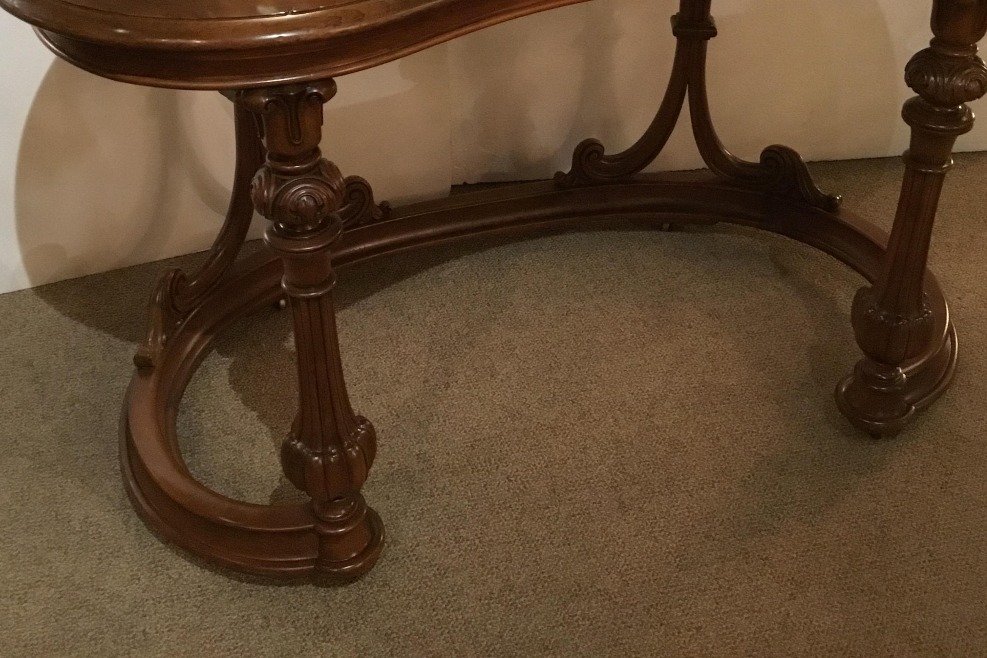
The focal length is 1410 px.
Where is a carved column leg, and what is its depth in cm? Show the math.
Location: (309, 292)
Endpoints: (286, 88), (344, 570)
Apparent size = √((344 − 286)² + (570 − 88)²) = 485 px
Real size ≈ 52.0 cm
Depth = focal length × real size ÷ apparent size = 1410 × 52.0 ÷ 485 = 151.2 cm
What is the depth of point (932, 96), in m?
1.645
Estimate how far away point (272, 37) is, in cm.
129.8
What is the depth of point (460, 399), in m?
1.896
